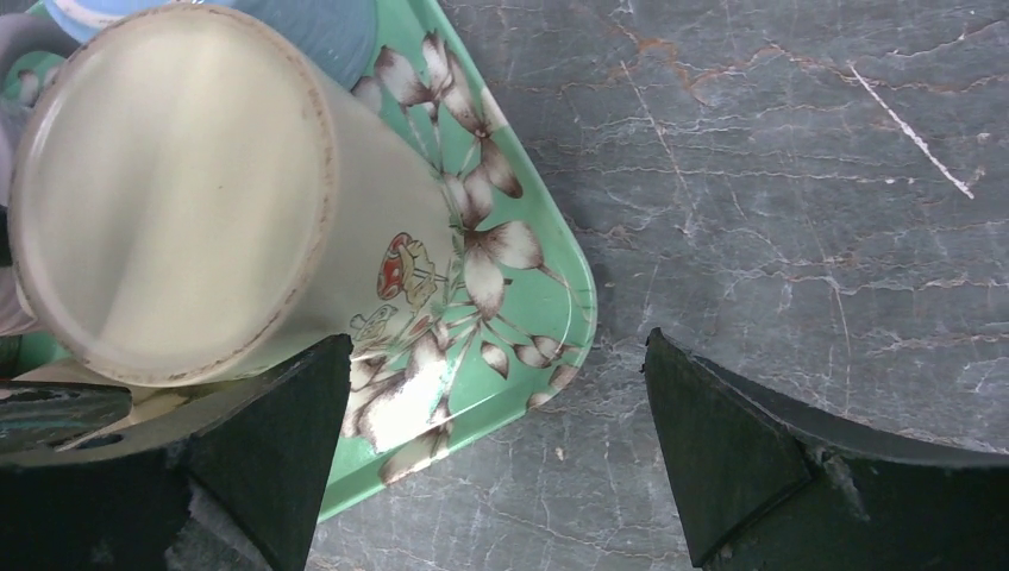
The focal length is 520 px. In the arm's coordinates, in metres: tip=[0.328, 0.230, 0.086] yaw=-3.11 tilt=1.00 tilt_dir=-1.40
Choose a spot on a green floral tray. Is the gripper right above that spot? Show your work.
Green floral tray: pixel (524, 297)
Where the gripper would land: (533, 343)
Error right in the image ≈ -0.004 m
Error up in the image ≈ 0.020 m
Image right, in the arm's axes = (cos(yaw), sin(yaw)) = (cos(-3.11), sin(-3.11)) = (-1.000, -0.032)
Image up, in the arm's axes = (-sin(yaw), cos(yaw)) = (0.032, -1.000)
Move = error right * image right + error up * image up = -0.004 * (-1.000, -0.032) + 0.020 * (0.032, -1.000) = (0.005, -0.020) m
Target = tip + move = (0.328, 0.230) + (0.005, -0.020) = (0.333, 0.210) m
Length of the move = sqrt(0.005^2 + (-0.020)^2) = 0.021 m
Lined up (within 0.02 m)? 0.021 >= 0.02, so no
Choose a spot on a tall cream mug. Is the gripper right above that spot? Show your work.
Tall cream mug: pixel (179, 190)
Where the gripper would land: (533, 343)
Error right in the image ≈ -0.078 m
Error up in the image ≈ 0.040 m
Image right, in the arm's axes = (cos(yaw), sin(yaw)) = (cos(-3.11), sin(-3.11)) = (-1.000, -0.032)
Image up, in the arm's axes = (-sin(yaw), cos(yaw)) = (0.032, -1.000)
Move = error right * image right + error up * image up = -0.078 * (-1.000, -0.032) + 0.040 * (0.032, -1.000) = (0.079, -0.038) m
Target = tip + move = (0.328, 0.230) + (0.079, -0.038) = (0.407, 0.192) m
Length of the move = sqrt(0.079^2 + (-0.038)^2) = 0.088 m
Lined up (within 0.02 m)? 0.088 >= 0.02, so no
